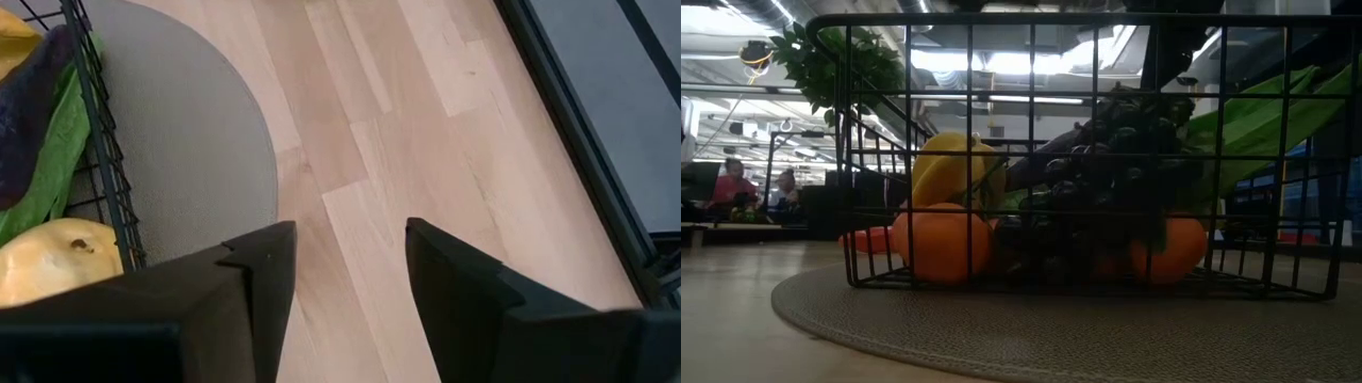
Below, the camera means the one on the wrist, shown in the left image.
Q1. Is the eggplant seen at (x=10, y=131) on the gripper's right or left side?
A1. left

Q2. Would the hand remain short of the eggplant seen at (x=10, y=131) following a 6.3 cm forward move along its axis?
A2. yes

